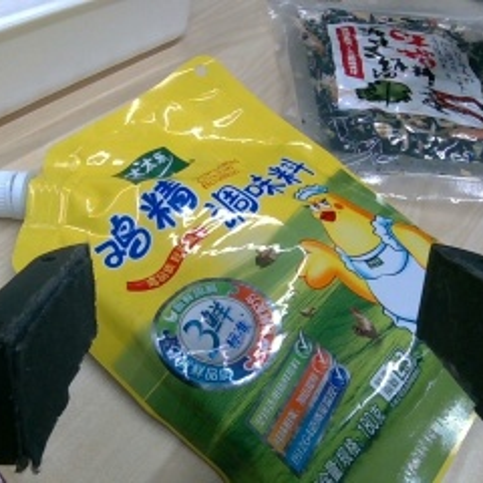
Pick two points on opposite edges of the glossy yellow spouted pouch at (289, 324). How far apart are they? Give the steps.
True span ≈ 20.0 cm
Endpoints: (69, 138), (447, 458)
Apparent span = sqrt((447 - 69)^2 + (458 - 138)^2) = 495 px
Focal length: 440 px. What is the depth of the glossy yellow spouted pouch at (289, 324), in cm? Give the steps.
Depth = focal length * true span / apparent span = 440 * 20.0 / 495 = 17.8 cm
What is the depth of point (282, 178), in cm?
19.8
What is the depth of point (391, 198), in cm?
22.7
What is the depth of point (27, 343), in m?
0.065
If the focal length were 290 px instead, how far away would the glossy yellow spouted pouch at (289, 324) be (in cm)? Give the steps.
Depth = focal length * true span / apparent span = 290 * 20.0 / 495 = 11.7 cm
